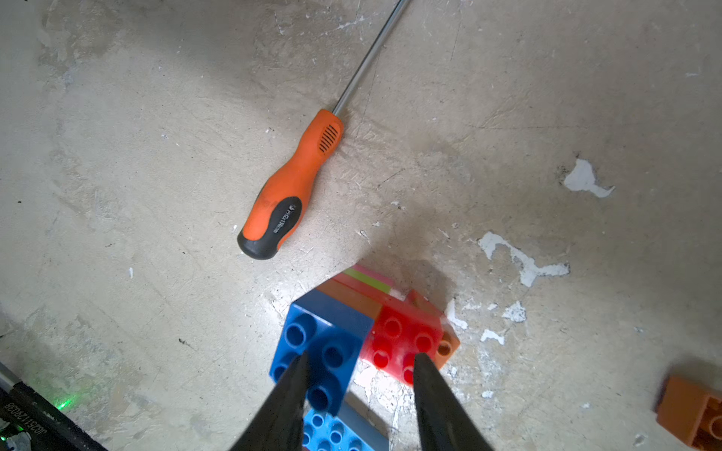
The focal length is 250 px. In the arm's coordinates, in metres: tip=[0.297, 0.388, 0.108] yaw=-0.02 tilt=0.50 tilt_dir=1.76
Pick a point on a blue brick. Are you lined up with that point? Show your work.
Blue brick: pixel (324, 339)
Going straight down, the gripper lands at: (361, 369)
Offset right in the image ≈ -0.014 m
Offset up in the image ≈ 0.011 m
Image right, in the arm's axes = (cos(yaw), sin(yaw)) = (cos(-0.02), sin(-0.02)) = (1.000, -0.020)
Image up, in the arm's axes = (-sin(yaw), cos(yaw)) = (0.020, 1.000)
Move = offset right * image right + offset up * image up = -0.014 * (1.000, -0.020) + 0.011 * (0.020, 1.000) = (-0.014, 0.011) m
Goal = tip + move = (0.297, 0.388) + (-0.014, 0.011) = (0.283, 0.399) m
Distance to move = sqrt((-0.014)^2 + 0.011^2) = 0.018 m
Lined up (within 0.02 m)? 0.018 < 0.02, so yes
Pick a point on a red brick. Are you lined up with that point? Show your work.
Red brick: pixel (403, 339)
Going straight down, the gripper lands at: (361, 369)
Offset right in the image ≈ 0.017 m
Offset up in the image ≈ -0.003 m
Image right, in the arm's axes = (cos(yaw), sin(yaw)) = (cos(-0.02), sin(-0.02)) = (1.000, -0.020)
Image up, in the arm's axes = (-sin(yaw), cos(yaw)) = (0.020, 1.000)
Move = offset right * image right + offset up * image up = 0.017 * (1.000, -0.020) + (-0.003) * (0.020, 1.000) = (0.017, -0.003) m
Goal = tip + move = (0.297, 0.388) + (0.017, -0.003) = (0.314, 0.385) m
Distance to move = sqrt(0.017^2 + (-0.003)^2) = 0.017 m
Lined up (within 0.02 m)? 0.017 < 0.02, so yes
